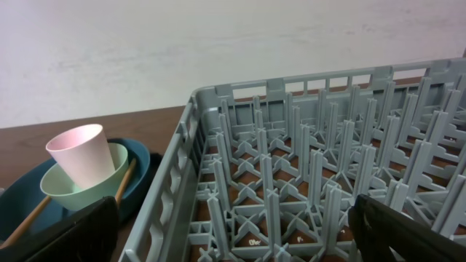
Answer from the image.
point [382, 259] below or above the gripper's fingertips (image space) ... Below.
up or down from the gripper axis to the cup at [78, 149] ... Down.
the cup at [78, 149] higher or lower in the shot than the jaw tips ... Higher.
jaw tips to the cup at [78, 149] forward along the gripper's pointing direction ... 7.9 in.
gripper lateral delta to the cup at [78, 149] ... Left by 8.1 in.
